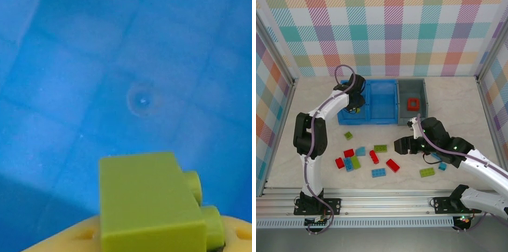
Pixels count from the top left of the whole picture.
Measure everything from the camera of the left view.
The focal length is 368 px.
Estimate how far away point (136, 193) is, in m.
0.070
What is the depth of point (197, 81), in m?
0.179
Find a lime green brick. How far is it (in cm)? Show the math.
Position in the image: (149, 229)
Endpoints: (101, 239), (207, 237)
Span in pixels = √((207 - 101)² + (239 - 237)²) = 106 px
Physical span ≈ 1.8 cm
Depth = focal length · physical span / span in pixels = 368 · 1.8 / 106 = 6.2 cm
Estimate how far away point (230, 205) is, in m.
0.181
